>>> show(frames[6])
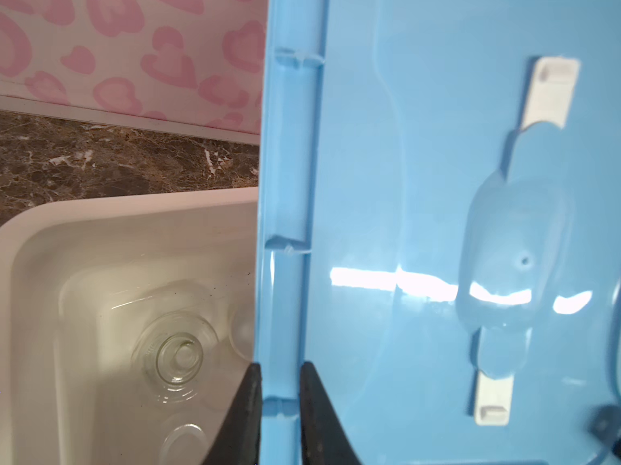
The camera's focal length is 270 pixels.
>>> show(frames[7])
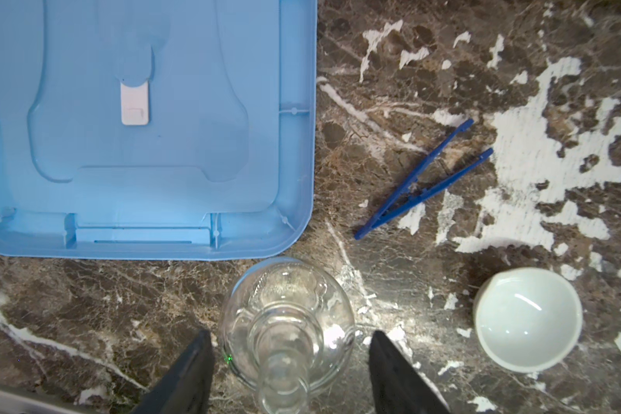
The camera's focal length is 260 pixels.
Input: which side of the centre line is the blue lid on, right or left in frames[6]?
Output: right
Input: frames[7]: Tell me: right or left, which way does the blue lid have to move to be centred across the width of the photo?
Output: right
